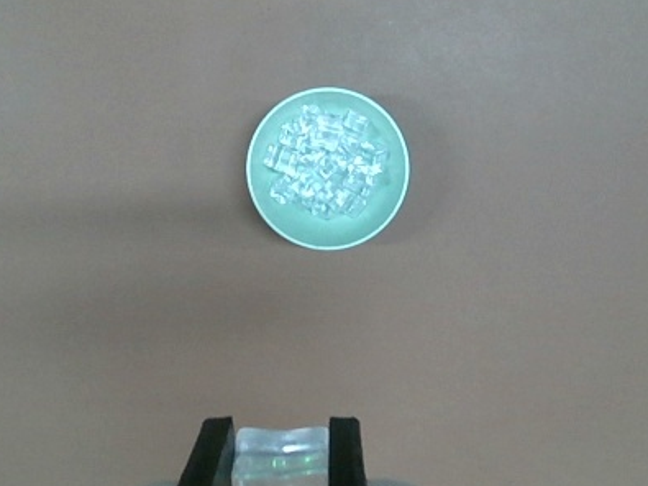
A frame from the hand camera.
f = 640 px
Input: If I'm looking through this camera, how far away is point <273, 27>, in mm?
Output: Approx. 550 mm
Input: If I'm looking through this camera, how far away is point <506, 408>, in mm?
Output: Approx. 620 mm
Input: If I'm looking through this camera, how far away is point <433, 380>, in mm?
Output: Approx. 615 mm
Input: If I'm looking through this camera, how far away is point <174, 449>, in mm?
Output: Approx. 636 mm
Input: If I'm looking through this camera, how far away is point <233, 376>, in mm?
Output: Approx. 619 mm
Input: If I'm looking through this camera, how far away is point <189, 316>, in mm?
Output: Approx. 607 mm
